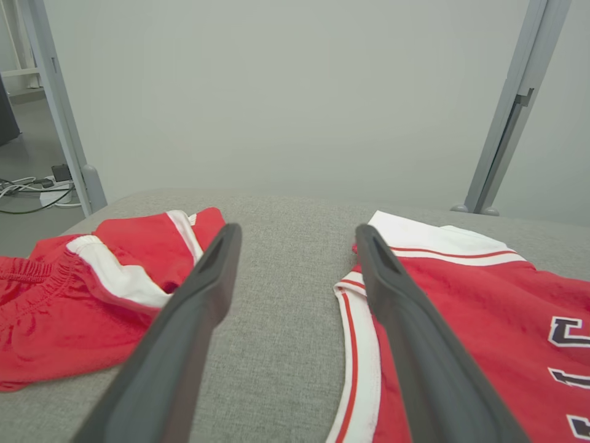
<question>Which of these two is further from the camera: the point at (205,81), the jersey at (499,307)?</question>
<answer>Farther: the point at (205,81)</answer>
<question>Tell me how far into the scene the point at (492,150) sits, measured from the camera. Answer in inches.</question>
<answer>Roughly 24.0 in.</answer>
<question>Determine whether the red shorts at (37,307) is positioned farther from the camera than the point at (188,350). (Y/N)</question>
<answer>Y</answer>
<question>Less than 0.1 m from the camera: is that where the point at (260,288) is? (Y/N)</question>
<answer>N</answer>
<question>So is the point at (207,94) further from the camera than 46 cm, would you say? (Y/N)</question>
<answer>Y</answer>
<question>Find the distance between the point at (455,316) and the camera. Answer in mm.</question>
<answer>Depth: 225 mm.</answer>
